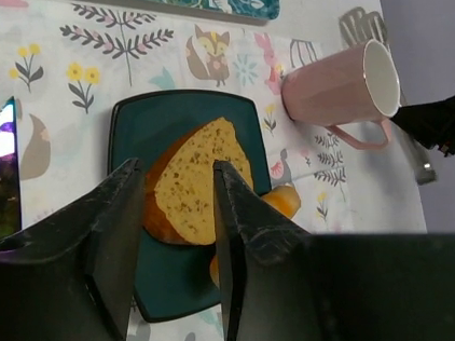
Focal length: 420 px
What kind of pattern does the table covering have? It is printed with foxes, flowers and leafy sprigs on a pale background.
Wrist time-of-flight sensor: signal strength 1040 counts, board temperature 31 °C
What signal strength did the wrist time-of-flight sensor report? The sensor reported a signal strength of 1040 counts.
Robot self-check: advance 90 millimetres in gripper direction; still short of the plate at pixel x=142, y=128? yes
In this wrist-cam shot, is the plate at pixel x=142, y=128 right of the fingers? no
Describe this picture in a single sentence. A dark gripper reaches over a dark green plate holding bread-like food, on a patterned cloth with a pink mug lying on its side nearby.
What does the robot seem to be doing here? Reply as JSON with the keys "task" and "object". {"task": "picking up or placing food", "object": "piece of bread"}
